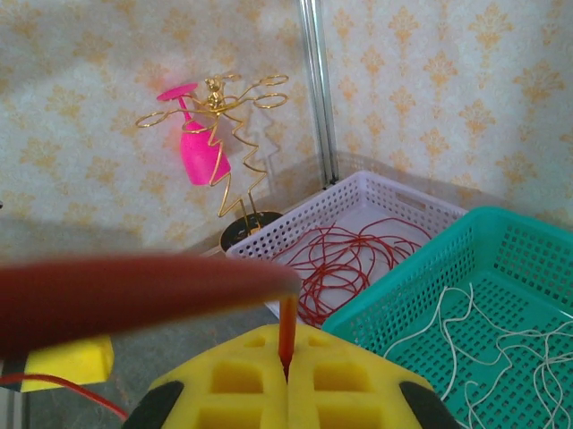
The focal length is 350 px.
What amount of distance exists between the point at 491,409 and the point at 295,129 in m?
0.627

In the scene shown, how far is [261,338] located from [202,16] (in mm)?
658

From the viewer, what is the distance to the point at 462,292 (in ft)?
1.731

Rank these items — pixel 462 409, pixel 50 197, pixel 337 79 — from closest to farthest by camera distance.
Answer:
pixel 462 409 → pixel 50 197 → pixel 337 79

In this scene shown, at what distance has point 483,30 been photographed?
18.06 inches

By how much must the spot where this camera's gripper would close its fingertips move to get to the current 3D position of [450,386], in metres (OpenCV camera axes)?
(0.192, 0.175, 0.323)

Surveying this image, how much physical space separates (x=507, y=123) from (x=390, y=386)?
53.7 cm

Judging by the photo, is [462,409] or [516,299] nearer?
[462,409]

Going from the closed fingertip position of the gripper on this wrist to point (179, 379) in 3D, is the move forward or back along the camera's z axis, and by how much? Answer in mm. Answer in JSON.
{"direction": "back", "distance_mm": 29}

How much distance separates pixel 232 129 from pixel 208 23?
19.6 cm

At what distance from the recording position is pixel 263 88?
2.376 ft

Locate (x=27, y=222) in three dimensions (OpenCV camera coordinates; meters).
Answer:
(-0.445, 0.019, 0.586)

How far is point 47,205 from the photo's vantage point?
1.943ft

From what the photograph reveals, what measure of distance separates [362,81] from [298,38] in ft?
0.541

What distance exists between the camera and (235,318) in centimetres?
57.6

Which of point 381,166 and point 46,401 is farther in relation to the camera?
point 381,166

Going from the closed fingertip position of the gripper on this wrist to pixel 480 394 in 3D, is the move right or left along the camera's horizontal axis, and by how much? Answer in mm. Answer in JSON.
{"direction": "right", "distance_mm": 226}

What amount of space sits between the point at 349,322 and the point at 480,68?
0.391 metres

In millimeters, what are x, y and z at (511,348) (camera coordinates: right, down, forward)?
(288, 178, 450)

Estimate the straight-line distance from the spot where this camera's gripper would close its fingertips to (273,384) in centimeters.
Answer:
3.1

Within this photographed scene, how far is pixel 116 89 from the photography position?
580 millimetres

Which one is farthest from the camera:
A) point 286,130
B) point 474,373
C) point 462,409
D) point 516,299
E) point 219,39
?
point 286,130

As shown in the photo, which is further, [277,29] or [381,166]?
[381,166]

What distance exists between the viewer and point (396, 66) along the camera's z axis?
0.601 meters

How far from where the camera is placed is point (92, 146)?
0.594 meters

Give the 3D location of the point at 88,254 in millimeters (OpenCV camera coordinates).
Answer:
(-386, 82, 665)

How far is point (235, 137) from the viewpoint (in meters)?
0.721
